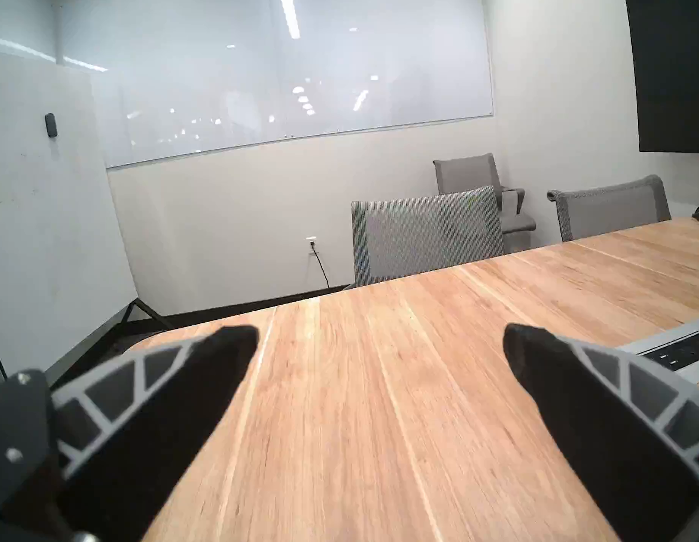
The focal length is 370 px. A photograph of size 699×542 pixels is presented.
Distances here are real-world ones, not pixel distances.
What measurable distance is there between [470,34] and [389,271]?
213.7 cm

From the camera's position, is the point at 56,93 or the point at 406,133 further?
the point at 406,133

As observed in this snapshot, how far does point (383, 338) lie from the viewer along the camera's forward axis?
2.135ft

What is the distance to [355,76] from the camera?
2.340 meters

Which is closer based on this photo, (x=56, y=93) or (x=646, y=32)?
(x=646, y=32)

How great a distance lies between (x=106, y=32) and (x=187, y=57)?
614mm

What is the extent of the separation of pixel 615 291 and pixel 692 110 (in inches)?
32.79

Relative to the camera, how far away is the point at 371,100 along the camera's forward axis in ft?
7.847

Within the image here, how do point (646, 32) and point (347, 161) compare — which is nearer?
point (646, 32)

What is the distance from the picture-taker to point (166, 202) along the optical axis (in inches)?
98.35

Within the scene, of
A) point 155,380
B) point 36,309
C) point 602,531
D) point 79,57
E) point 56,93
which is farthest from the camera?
point 79,57

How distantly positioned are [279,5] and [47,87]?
146.8 centimetres

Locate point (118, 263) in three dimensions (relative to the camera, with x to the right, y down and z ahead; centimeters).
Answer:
(-150.2, -3.0, 236.1)

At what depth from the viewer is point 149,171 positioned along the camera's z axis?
7.967ft

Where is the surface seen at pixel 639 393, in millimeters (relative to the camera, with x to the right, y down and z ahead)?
(58, 26, 65)

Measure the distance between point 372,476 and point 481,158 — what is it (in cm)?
247.2

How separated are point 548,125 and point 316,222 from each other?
160.2 cm

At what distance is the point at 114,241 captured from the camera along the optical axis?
7.654 ft

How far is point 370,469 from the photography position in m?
0.388

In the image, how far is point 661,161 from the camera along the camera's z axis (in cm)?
120.4

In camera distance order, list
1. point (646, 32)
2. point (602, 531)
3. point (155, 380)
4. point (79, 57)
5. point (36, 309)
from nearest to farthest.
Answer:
point (155, 380) < point (602, 531) < point (646, 32) < point (36, 309) < point (79, 57)

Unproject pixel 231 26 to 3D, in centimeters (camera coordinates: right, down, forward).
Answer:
(-79.4, -157.4, 219.7)

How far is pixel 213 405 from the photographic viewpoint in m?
0.089
